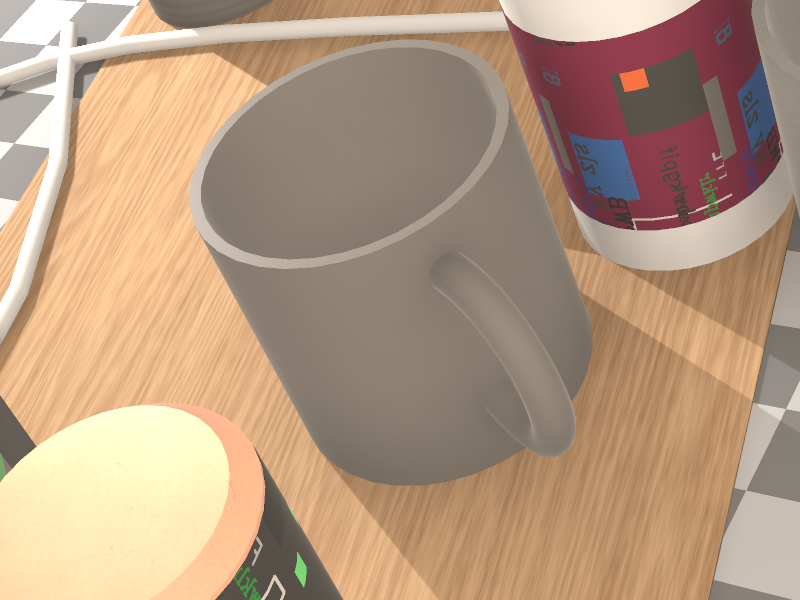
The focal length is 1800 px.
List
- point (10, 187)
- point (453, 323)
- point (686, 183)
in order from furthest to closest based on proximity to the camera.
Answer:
1. point (10, 187)
2. point (686, 183)
3. point (453, 323)

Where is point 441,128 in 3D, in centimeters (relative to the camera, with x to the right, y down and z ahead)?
(1.1, -4.4, 46.4)

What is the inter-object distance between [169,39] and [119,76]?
0.022m

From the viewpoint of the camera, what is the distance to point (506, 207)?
41.2cm

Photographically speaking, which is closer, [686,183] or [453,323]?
[453,323]

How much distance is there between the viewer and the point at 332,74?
456 mm

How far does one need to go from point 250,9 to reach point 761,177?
9.20 inches

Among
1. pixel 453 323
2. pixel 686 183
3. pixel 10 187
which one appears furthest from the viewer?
pixel 10 187

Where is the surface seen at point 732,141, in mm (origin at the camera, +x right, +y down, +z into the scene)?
(83, -40, 449)

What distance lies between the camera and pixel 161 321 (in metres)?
0.528

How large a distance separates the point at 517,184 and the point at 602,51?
3.9cm

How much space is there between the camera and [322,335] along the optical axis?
1.361 ft

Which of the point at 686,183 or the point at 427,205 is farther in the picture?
the point at 427,205

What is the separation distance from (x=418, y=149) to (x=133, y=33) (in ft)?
0.692

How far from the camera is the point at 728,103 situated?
442 mm

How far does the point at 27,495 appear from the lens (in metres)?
0.292

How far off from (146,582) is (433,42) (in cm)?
20.9

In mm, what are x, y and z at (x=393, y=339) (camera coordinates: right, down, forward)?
(-1, 9, 413)

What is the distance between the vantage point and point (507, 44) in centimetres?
56.9

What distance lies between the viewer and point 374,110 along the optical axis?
464mm

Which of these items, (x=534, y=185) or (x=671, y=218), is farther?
(x=671, y=218)

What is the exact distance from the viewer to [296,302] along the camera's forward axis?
409 millimetres

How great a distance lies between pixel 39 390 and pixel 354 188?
11.7 cm
